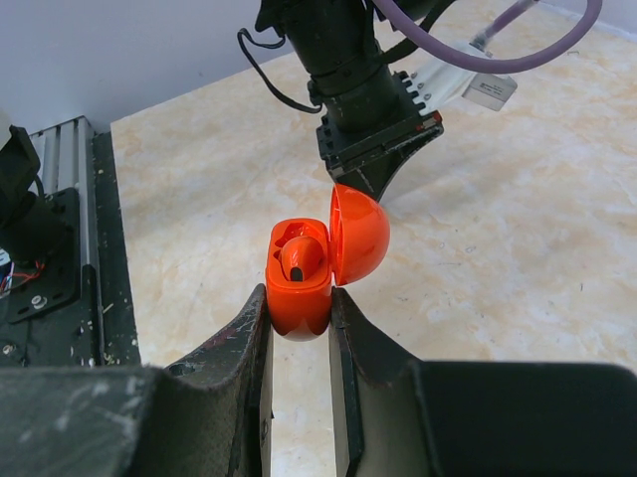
Prompt: How far off is pixel x=396, y=68 from whoever took this picture? A rough figure will do. Tell me briefly.
Response: It's 580 mm away.

Prompt: Would you say pixel x=472, y=212 sits under 800 mm away from the camera? Reply YES or NO.
Response: YES.

Prompt: Taking depth into account, what's the distance between pixel x=353, y=218 and pixel x=132, y=72? A rough figure will do. Tell me briefly.
Response: About 681 mm, straight-line.

Prompt: Need depth of pixel x=284, y=128 from the camera. A rough figure will do. Tell me briefly.
Response: About 532 mm from the camera.

Prompt: Find the distance between pixel x=461, y=152 and pixel x=284, y=128. A rough figure will do. Tell me briefly.
Response: Approximately 234 mm.

Prompt: How much farther into the scene does pixel x=461, y=152 lie than pixel x=353, y=218? A rough figure will do. Tell me briefly.
Response: 327 mm behind.

